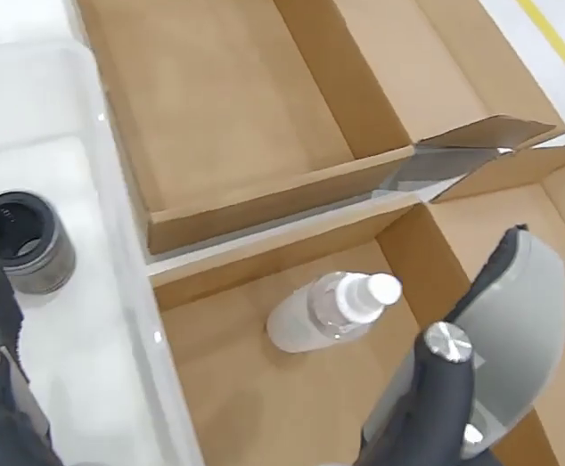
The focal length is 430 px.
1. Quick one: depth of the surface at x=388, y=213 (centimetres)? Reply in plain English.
I'd estimate 31.1 cm.
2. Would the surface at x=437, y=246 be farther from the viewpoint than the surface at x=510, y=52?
No.
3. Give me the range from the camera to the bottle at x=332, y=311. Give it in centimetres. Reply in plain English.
It's 22.7 cm away.
